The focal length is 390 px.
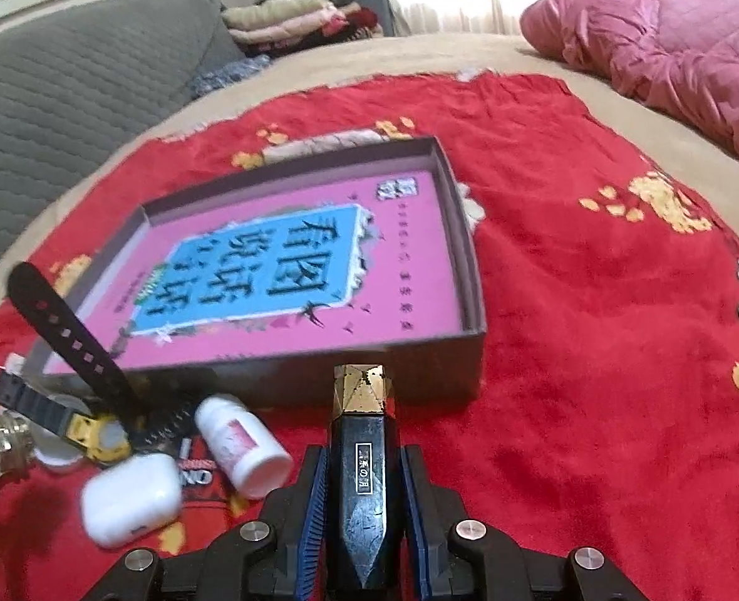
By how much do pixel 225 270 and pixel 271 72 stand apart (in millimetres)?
1223

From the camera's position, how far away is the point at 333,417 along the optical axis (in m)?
0.116

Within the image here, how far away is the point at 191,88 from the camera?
4.008 feet

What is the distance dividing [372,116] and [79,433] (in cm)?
48.4

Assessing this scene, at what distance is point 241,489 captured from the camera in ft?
0.448

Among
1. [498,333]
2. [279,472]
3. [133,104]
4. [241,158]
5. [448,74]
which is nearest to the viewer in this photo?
[279,472]

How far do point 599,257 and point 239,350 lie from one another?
227 millimetres

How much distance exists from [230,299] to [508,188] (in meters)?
0.225

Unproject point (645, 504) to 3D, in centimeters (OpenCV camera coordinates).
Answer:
(10.7, 7.3, 10.4)

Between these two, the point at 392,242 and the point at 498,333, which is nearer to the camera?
the point at 498,333

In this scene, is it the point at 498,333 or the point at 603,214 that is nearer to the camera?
the point at 498,333

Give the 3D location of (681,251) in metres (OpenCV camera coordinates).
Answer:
(0.216, -0.044, 0.204)

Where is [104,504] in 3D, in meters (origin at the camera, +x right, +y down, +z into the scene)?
(-0.126, 0.091, 0.132)

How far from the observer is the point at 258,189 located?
13.60 inches

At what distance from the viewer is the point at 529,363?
16.7 cm

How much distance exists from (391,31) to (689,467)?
2.837 metres

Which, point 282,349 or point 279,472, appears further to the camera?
point 282,349

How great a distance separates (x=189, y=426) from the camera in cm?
17.0

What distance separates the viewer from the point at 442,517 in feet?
0.249

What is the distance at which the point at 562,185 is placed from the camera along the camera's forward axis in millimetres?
290

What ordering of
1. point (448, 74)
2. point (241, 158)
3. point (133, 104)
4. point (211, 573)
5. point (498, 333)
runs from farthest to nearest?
point (133, 104) → point (448, 74) → point (241, 158) → point (498, 333) → point (211, 573)

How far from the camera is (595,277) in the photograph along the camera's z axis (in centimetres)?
20.9

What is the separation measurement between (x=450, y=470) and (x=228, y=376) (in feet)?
0.342
